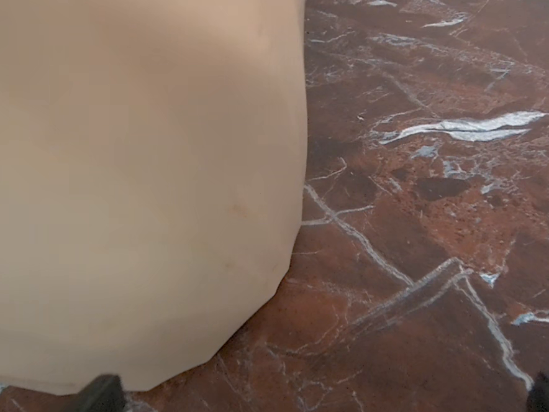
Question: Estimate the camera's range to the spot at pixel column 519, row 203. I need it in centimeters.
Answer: Approximately 19.7 centimeters.

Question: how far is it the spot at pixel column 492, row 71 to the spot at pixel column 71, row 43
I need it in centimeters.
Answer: Approximately 26.8 centimeters.

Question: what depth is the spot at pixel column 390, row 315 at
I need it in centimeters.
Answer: Approximately 18.0 centimeters.

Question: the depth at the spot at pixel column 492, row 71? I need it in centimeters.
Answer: Approximately 25.5 centimeters.

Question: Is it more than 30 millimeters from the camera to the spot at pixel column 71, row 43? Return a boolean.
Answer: True

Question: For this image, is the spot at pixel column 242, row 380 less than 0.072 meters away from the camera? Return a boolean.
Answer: False

